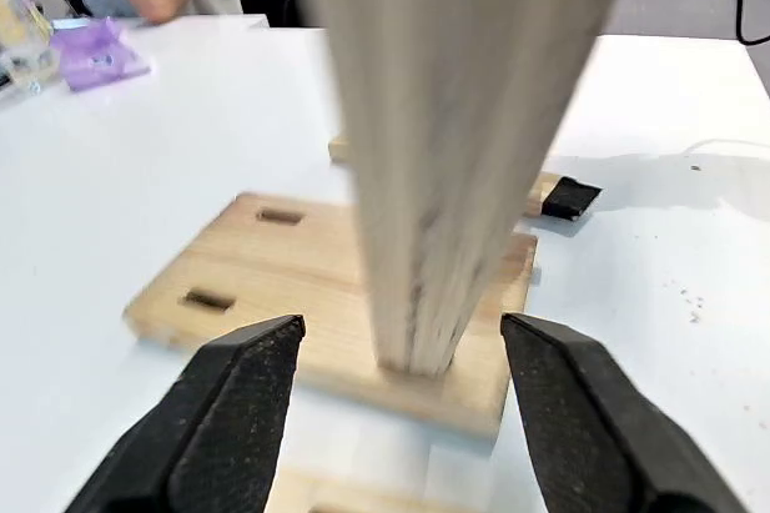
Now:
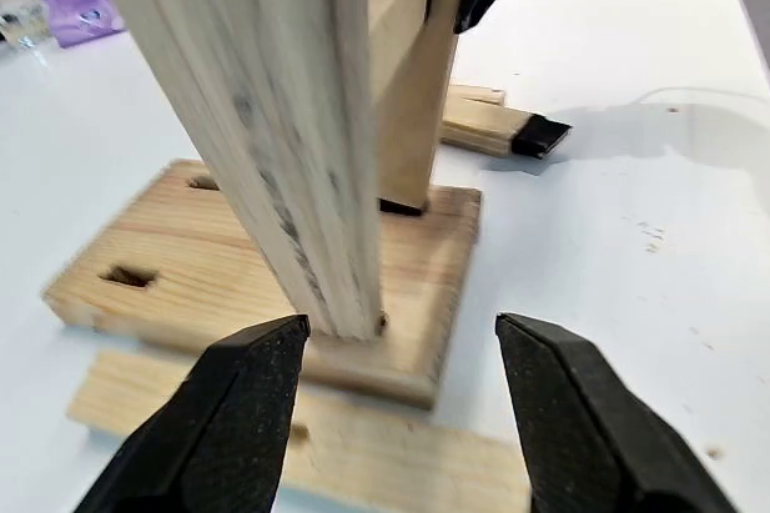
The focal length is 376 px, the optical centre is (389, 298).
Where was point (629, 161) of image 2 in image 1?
[658, 223]
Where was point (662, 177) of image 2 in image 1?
[693, 241]
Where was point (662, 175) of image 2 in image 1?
[692, 238]
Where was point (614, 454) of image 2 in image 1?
on the gripper
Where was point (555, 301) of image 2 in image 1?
hidden
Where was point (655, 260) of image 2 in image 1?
[700, 330]
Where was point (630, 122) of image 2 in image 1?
[654, 182]
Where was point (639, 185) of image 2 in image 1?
[672, 249]
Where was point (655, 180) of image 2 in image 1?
[687, 243]
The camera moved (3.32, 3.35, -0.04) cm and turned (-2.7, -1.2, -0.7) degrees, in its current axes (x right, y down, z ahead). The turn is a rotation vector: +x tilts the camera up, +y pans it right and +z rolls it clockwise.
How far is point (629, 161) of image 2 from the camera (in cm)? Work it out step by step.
In image 1: (658, 223)
Lens distortion: small
With the camera's turn undone = (658, 223) rotated by (2.7, 1.2, 0.7) degrees = (674, 207)
Parallax in y = 207 - 161 = 46 px
Pixels from centre = 207 - 298 = -91 px
Depth = (focal length * move down - pixels from centre * move ahead) / parallax = (376 * 3.35 - (-91) * (-0.04)) / 46 = (1259.6 - 3.64) / 46 = 1255.96 / 46 = 27.3 cm
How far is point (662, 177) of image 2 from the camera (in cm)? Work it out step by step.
In image 1: (693, 241)
Lens distortion: small
With the camera's turn undone = (693, 241) rotated by (2.7, 1.2, 0.7) degrees = (710, 225)
Parallax in x = 710 - 662 = 48 px
Pixels from centre = 710 - 389 = 321 px
Depth = (focal length * move right - pixels from centre * move ahead) / parallax = (376 * 3.32 - 321 * (-0.04)) / 48 = (1248.32 - (-12.84)) / 48 = 1261.16 / 48 = 26.3 cm
